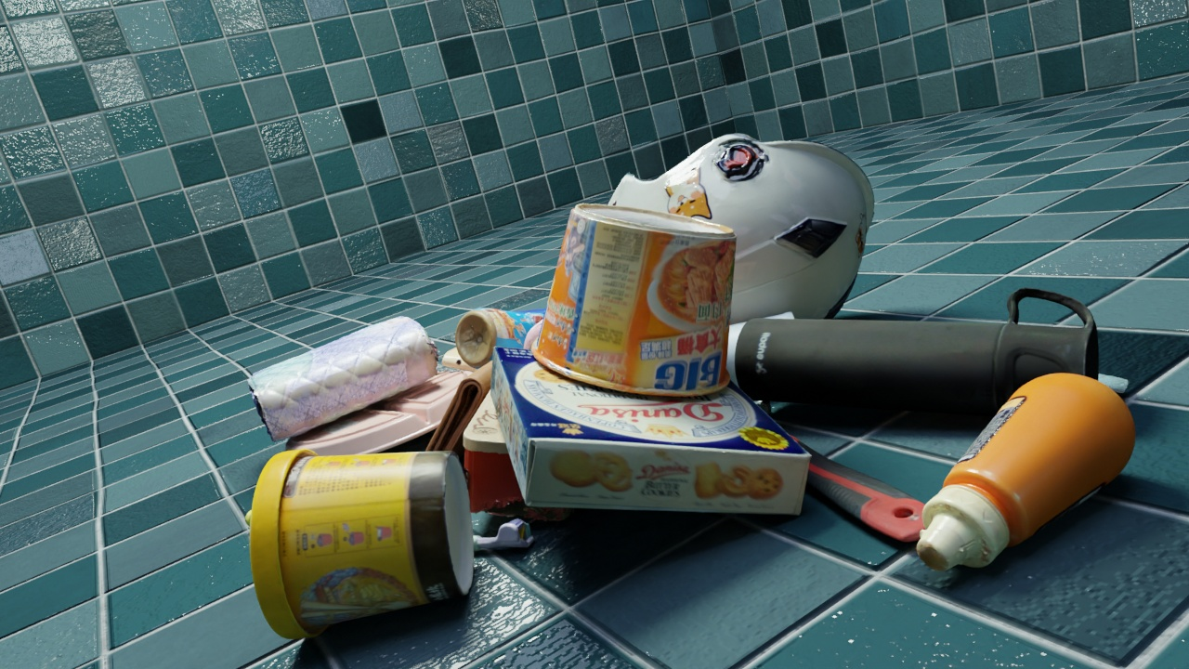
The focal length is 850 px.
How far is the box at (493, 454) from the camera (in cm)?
68.3
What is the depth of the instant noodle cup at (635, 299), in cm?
62.5
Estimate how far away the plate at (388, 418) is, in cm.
93.4
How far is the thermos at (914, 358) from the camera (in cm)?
62.8
